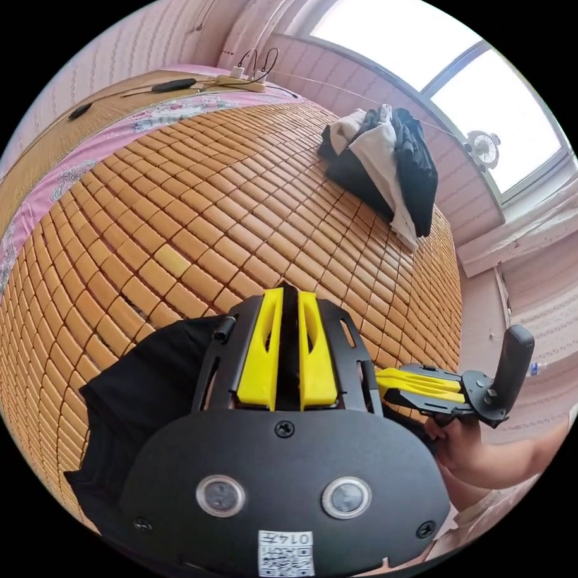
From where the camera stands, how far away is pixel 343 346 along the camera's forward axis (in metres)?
0.080

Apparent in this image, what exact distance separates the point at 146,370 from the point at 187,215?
17.3 cm

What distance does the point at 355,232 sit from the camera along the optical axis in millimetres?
296

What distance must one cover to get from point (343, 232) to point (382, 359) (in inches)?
8.20

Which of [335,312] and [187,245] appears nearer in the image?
[335,312]

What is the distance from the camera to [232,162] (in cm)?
24.3

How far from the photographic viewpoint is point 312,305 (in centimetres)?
10.6

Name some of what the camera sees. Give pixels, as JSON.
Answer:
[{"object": "flowered pink sheet", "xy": [112, 129]}, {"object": "wide window", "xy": [428, 62]}]

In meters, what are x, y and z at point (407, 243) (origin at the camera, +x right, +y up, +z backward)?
(0.272, 0.105, -0.346)

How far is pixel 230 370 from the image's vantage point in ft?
0.223

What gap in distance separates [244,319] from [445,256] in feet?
2.328

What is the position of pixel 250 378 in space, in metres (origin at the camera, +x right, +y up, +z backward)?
(-0.016, -0.036, -0.066)

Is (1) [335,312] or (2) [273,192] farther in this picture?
(2) [273,192]

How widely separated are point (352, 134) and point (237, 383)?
1.403ft

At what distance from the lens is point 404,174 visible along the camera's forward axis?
257 mm

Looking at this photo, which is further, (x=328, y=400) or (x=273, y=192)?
(x=273, y=192)

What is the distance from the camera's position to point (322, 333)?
3.43 inches

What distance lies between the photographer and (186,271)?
0.163 metres
